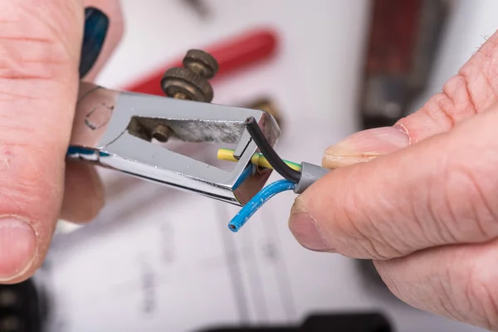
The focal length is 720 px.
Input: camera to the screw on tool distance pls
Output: 18.9 cm
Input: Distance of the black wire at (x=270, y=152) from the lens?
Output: 16.6 cm
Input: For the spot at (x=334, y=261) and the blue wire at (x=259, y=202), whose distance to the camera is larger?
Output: The spot at (x=334, y=261)
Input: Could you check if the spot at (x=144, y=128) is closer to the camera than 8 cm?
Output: No
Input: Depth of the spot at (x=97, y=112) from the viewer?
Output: 20.3 cm
